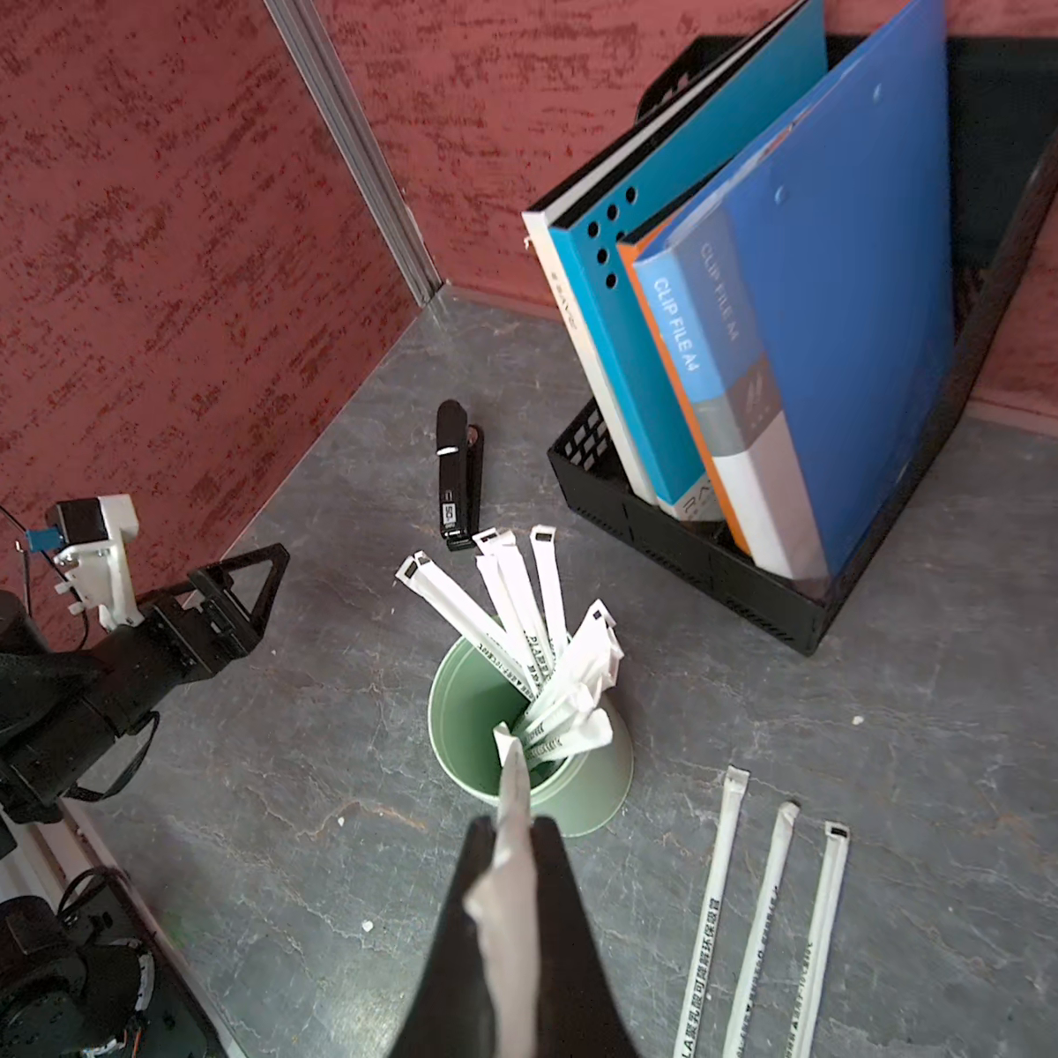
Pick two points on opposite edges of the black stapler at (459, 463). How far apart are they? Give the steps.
Real span ~ 14.7 cm
Endpoints: (459, 403), (459, 549)
Apparent span = 549 - 403 = 146 px
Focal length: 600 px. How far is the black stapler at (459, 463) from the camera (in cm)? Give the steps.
Distance from the camera = focal length * real span / apparent span = 600 * 14.7 / 146 = 60.4 cm
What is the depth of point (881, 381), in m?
0.409
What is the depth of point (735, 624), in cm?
49.2
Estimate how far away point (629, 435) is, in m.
0.429
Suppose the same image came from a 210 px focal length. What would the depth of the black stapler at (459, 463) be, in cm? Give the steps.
Distance from the camera = focal length * real span / apparent span = 210 * 14.7 / 146 = 21.1 cm
